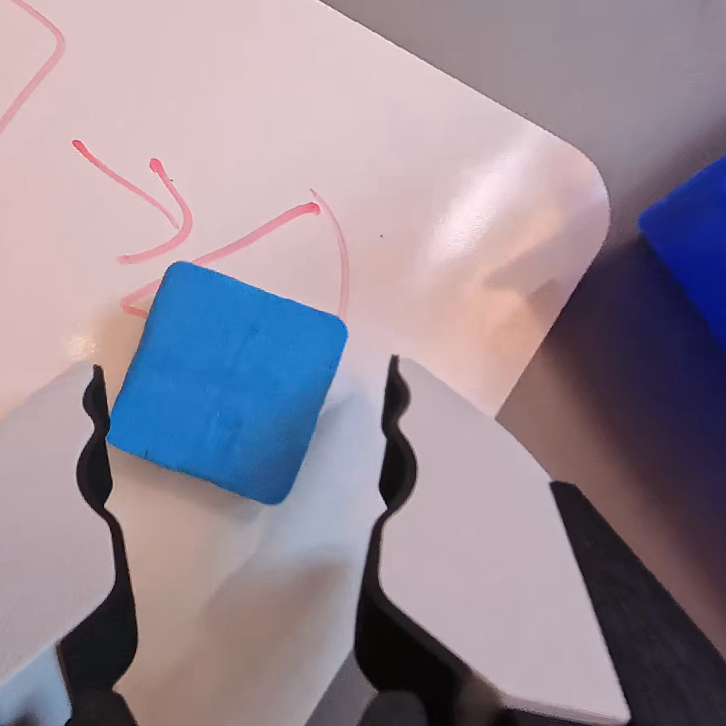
the whiteboard @ (x=230, y=53) depth estimate (mm)	167
depth to the spot at pixel (x=527, y=511) (mm)	90
nearest to cam (the spot at pixel (x=72, y=116)|the spot at pixel (x=625, y=96))	spot at pixel (x=72, y=116)
distance between the whiteboard @ (x=230, y=53) and the spot at pixel (x=527, y=511) (mm)	150
the spot at pixel (x=294, y=697) camera depth (mm)	154
measured distance the spot at pixel (x=294, y=697) to the spot at pixel (x=72, y=116) (mm)	180
camera-to-spot at pixel (x=173, y=391) distance (mm)	131
estimated 3D distance, the spot at pixel (x=625, y=96) to the spot at pixel (x=9, y=708) (mm)	204
